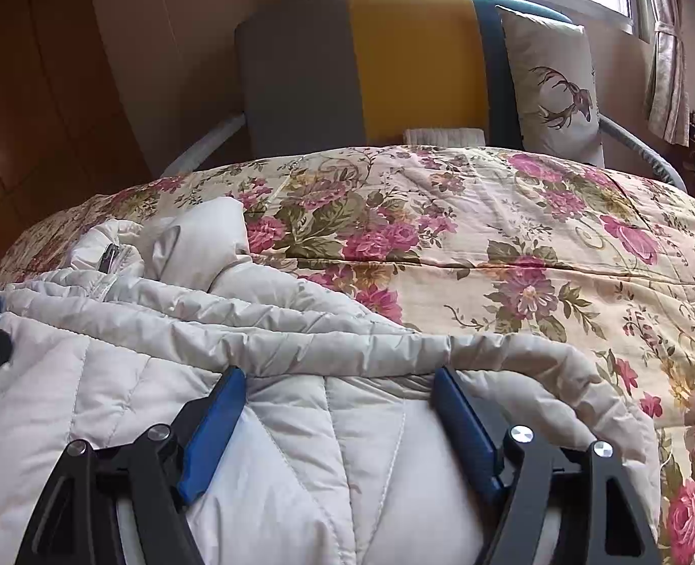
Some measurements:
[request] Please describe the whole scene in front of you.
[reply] A white quilted garment lies on a bed cover printed with pink flowers and green leaves, with my black and blue gripper fingers at its near side. Behind the bed is an upright padded panel in grey, yellow and blue, with a pale deer-print cushion leaning against it. Part of a window and a curtain show at the upper right.
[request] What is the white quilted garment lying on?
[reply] A floral bed cover
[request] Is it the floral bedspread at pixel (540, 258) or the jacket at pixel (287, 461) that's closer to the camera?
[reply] The jacket.
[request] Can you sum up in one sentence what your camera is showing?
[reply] My gripper's fingers are at a white quilted garment lying on a flower-patterned bed cover.
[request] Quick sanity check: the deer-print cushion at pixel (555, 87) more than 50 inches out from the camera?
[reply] No.
